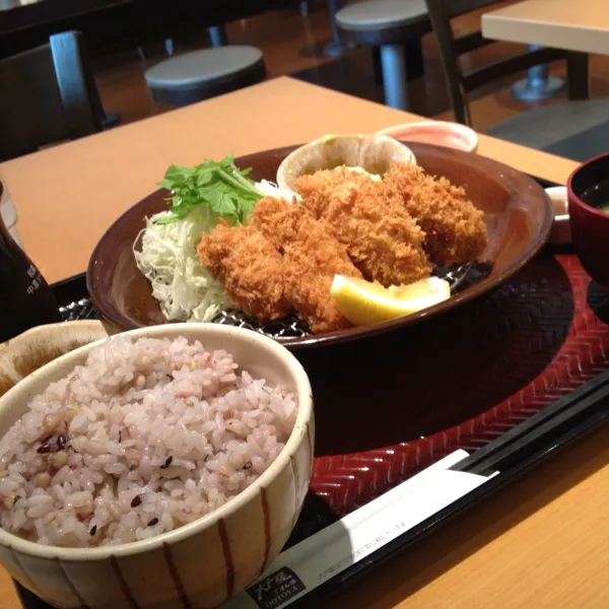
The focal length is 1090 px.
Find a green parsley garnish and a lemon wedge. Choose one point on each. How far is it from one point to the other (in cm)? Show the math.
Green parsley garnish: pixel (210, 191), depth ~ 60.9 cm
Lemon wedge: pixel (385, 298), depth ~ 52.7 cm
Offset across the image ~ 10.9 cm
Depth offset = 60.9 - 52.7 = 8.2 cm
Straight-line distance = sqrt(offset across the image**2 + depth offset**2) = sqrt(10.9**2 + 8.2**2) = 13.6 cm
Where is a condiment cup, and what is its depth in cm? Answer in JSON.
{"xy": [342, 155], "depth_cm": 66.7}
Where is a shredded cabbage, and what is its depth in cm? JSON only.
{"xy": [184, 263], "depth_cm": 60.6}
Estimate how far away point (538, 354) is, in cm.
52.8
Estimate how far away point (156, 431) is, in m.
0.427
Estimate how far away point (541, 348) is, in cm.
53.1
